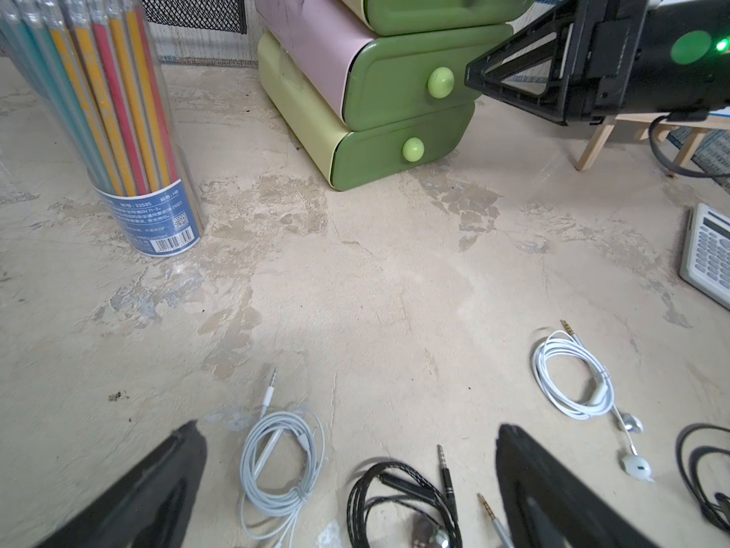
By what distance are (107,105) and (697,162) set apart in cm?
85.4

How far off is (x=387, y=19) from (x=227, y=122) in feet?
0.807

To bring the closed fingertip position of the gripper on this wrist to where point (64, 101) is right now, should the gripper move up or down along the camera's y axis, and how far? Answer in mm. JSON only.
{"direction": "up", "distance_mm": 134}

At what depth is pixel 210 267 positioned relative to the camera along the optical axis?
268 mm

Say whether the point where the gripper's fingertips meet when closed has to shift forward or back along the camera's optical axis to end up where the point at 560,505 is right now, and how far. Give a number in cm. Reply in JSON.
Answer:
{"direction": "back", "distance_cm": 1.9}

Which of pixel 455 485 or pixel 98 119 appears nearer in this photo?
pixel 98 119

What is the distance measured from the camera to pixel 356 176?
1.111 feet

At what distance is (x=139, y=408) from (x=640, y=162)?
28.91 inches

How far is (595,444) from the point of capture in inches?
10.28

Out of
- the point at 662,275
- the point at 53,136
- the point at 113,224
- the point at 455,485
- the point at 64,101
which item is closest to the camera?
the point at 64,101

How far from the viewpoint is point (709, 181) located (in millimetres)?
533

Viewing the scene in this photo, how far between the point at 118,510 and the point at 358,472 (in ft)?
0.585

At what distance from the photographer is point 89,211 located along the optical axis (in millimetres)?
270

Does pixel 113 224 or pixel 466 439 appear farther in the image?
pixel 113 224

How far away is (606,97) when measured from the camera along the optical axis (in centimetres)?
18.8

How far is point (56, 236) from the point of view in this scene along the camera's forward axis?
25.2cm

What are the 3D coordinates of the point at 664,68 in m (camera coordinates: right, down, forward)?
(0.172, -0.111, 0.181)

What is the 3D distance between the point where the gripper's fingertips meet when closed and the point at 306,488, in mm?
133

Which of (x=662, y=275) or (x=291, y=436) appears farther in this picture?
(x=662, y=275)

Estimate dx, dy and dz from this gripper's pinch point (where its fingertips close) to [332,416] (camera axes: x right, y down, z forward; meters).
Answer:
(-0.021, 0.050, 0.132)

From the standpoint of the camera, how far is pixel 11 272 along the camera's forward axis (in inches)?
9.04

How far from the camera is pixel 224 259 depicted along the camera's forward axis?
0.275 m

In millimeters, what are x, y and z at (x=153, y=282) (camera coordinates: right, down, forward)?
(-178, 6, 250)

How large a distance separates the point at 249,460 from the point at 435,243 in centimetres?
25.1

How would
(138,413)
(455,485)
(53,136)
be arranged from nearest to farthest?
(138,413), (455,485), (53,136)

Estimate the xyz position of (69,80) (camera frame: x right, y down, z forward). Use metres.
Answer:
(-0.150, -0.092, 0.146)

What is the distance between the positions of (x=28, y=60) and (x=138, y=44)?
0.158 feet
